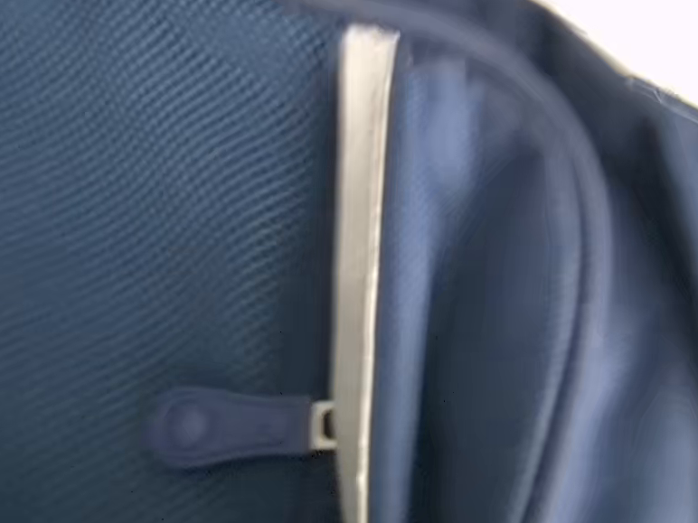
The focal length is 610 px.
<question>How far is the point at [144, 121] from where the picture was taken? Roughly is fine.</question>
<answer>Approximately 12 cm.</answer>
<question>depth of the point at [174, 99]
Roughly is fine.</question>
<answer>12 cm, roughly.</answer>
<question>Depth to the point at [153, 161], please. Roughly is fine.</question>
<answer>The depth is 12 cm.</answer>
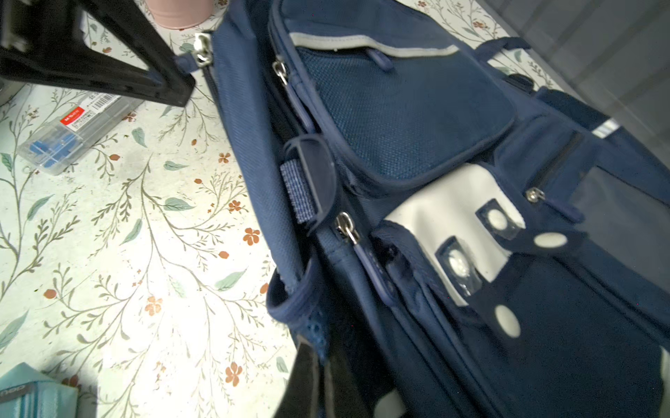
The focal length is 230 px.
<question>How far is the point at [515, 194] from where the picture was taken? Roughly is fine.</question>
<answer>Approximately 18 cm.</answer>
<question>depth of the point at [347, 79]
Roughly is fine.</question>
<answer>14 cm, roughly.</answer>
<question>Depth to the point at [342, 89], please. Roughly is fine.</question>
<answer>The depth is 14 cm.</answer>
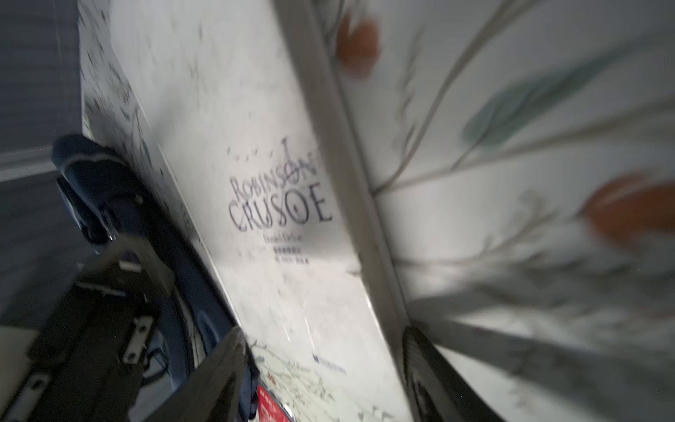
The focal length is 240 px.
<question>How far is the point at [128, 218] from where the picture was taken? Roughly is fine.</question>
<answer>Approximately 28 cm.</answer>
<question>depth of the point at [335, 269]
Roughly is fine.</question>
<answer>9 cm, roughly.</answer>
<question>Depth to the point at [318, 209], please. Roughly is fine.</question>
<answer>The depth is 8 cm.</answer>
